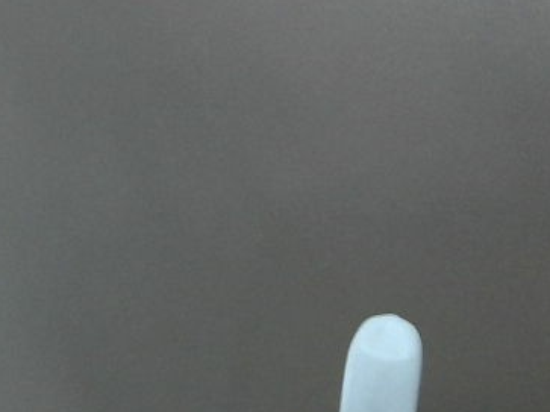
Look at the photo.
**Report the depth value at the surface at (482, 79).**
218 millimetres

**Judging by depth only, is the surface at (76, 117) nearer to the viewer than the surface at (346, 90)? Write 1 for yes and 0 for no.**
0

**Can you tell how far the surface at (532, 97) is from the camera?**
213 millimetres

**The surface at (459, 146) — depth?**
220 millimetres

**I want to know how far the surface at (205, 152) is from the camera.**
249 millimetres

**Tell me the distance from the viewpoint to the surface at (211, 37).**
251 millimetres

